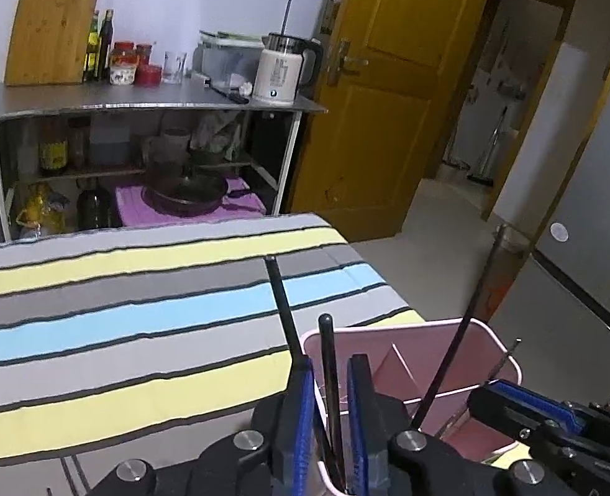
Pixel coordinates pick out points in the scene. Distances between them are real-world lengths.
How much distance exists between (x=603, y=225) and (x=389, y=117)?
1078mm

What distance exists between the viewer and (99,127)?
120.0cm

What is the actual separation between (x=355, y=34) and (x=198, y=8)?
0.618m

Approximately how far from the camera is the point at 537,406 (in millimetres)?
155

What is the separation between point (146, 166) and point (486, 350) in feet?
4.516

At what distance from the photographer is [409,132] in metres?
1.753

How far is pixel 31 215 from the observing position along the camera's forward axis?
1.121 metres

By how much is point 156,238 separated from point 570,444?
0.495 meters

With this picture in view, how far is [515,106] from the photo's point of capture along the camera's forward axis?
131.72 inches

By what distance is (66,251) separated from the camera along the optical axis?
0.421m

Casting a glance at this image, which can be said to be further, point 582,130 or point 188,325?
point 582,130

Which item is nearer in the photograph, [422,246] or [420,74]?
[420,74]

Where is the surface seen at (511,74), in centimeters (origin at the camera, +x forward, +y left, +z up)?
(317.4, -204.8, 180.0)

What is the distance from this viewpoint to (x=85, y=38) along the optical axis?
1.024 m

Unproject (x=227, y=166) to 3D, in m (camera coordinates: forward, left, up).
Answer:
(1.503, 0.315, 0.328)

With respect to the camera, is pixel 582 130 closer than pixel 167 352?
No

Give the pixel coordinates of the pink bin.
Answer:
(439, 367)

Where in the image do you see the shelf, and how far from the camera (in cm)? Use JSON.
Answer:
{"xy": [140, 105], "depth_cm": 95.3}

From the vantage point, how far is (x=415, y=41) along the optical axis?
1.433m
